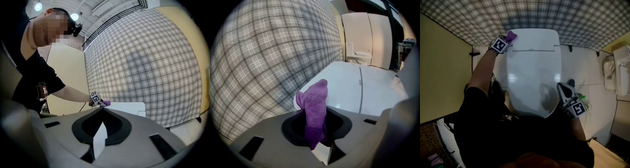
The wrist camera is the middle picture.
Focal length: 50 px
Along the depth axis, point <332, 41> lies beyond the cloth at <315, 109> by 17.6 in.
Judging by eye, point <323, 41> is 14.8 in from the camera.
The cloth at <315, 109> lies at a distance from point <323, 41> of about 20.9 in.
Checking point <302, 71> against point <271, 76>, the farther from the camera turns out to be point <302, 71>.
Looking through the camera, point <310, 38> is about 10.2 in away.
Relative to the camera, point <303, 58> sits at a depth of 10.6 in.
